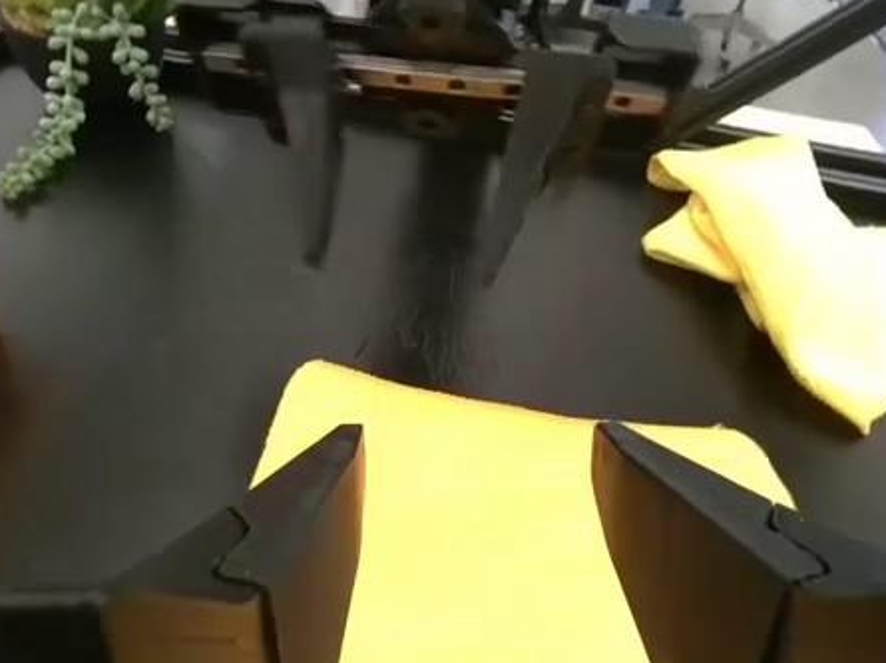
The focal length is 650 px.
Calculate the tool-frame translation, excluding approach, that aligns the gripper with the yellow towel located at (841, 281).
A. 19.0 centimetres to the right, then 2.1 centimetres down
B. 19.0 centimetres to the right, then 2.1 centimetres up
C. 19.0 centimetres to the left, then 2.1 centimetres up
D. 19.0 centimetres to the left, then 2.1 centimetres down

A

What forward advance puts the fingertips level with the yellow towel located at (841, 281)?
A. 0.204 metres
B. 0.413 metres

A

